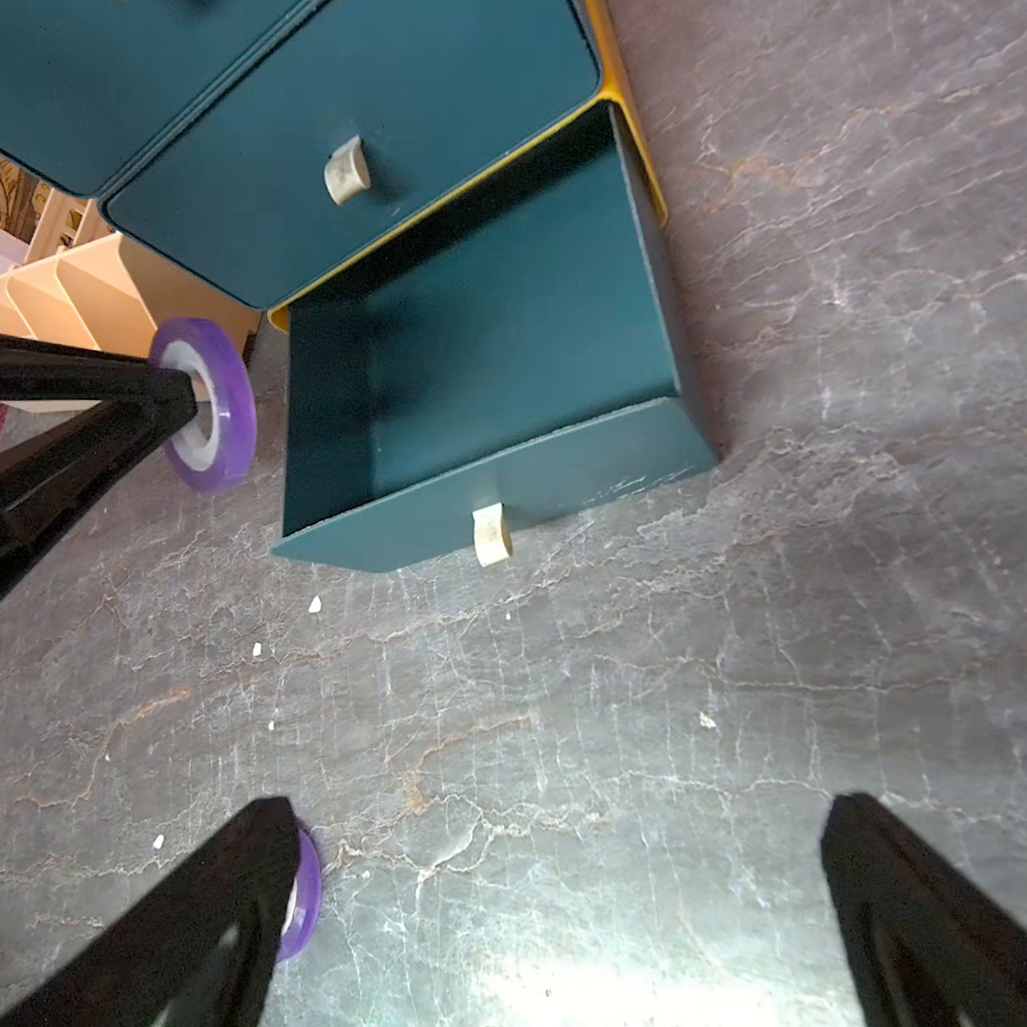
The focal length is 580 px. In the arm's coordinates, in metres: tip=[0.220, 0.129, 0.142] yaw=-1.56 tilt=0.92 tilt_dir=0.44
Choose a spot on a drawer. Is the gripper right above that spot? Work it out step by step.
Drawer: at (448, 75)
Where the gripper would land: (735, 775)
Error right in the picture ~ -0.050 m
Error up in the picture ~ 0.211 m
Picture right, in the arm's axes = (cos(yaw), sin(yaw)) = (cos(-1.56), sin(-1.56)) = (0.011, -1.000)
Picture up, in the arm's axes = (-sin(yaw), cos(yaw)) = (1.000, 0.011)
Move = error right * picture right + error up * picture up = -0.050 * (0.011, -1.000) + 0.211 * (1.000, 0.011) = (0.210, 0.052) m
New position = tip + move = (0.220, 0.129) + (0.210, 0.052) = (0.430, 0.181) m
Length of the move = sqrt(0.210**2 + 0.052**2) = 0.216 m
Lined up (within 0.02 m)? 0.216 >= 0.02, so no
